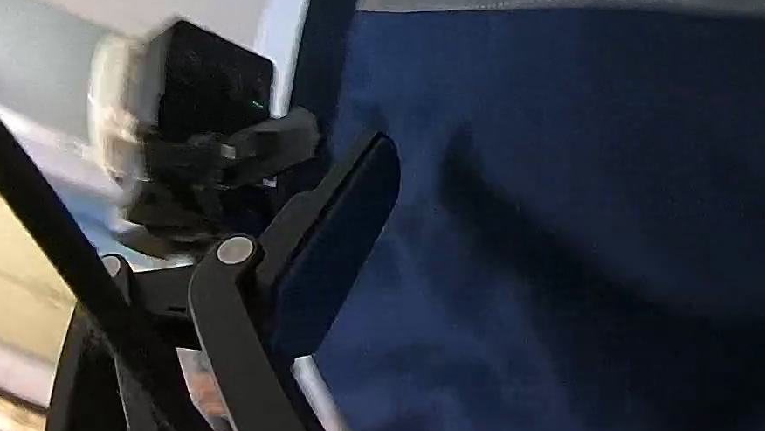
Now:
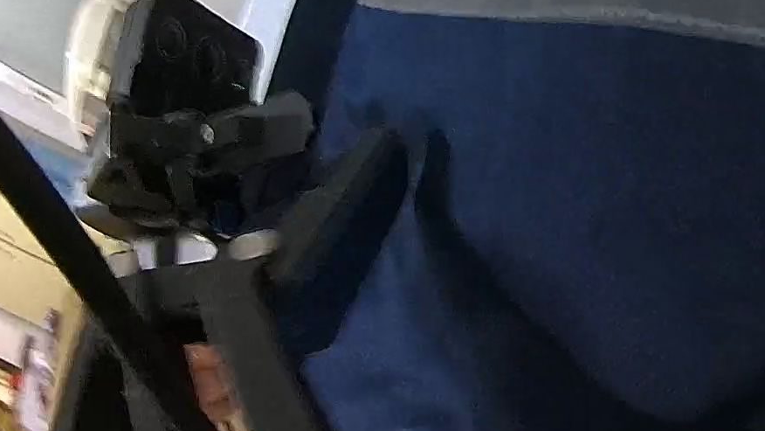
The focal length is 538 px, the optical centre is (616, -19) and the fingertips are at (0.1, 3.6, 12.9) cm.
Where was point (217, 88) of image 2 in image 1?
[237, 109]
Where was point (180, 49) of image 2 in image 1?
[199, 76]
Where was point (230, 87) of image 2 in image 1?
[249, 106]
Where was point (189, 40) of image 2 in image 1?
[206, 68]
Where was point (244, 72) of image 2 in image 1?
[261, 90]
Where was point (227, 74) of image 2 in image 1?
[245, 94]
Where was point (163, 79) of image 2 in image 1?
[186, 107]
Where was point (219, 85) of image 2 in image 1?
[238, 105]
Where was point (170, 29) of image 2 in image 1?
[188, 59]
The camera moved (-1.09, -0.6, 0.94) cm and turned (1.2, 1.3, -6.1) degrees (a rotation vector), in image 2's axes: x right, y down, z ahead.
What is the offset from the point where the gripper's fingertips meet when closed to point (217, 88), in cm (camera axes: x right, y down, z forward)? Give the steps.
Same point in image 1: (237, 109)
Lens distortion: too large to triangulate
Depth by eye: about 20.8 cm
Right of the camera: about -19.7 cm
Down from the camera: about 5.3 cm
From the fingertips = (right, down, depth) - fingertips = (-19.7, 5.3, 20.8) - (0.1, 3.6, 12.9) = (-19.8, 1.7, 7.9) cm
Between the fingers? no
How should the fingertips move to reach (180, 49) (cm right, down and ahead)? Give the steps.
Same point in image 1: (199, 76)
Lens distortion: too large to triangulate
Depth by eye: about 18.7 cm
Right of the camera: about -20.3 cm
Down from the camera: about 3.2 cm
From the fingertips = (right, down, depth) - fingertips = (-20.3, 3.2, 18.7) - (0.1, 3.6, 12.9) = (-20.4, -0.4, 5.8) cm
Between the fingers? no
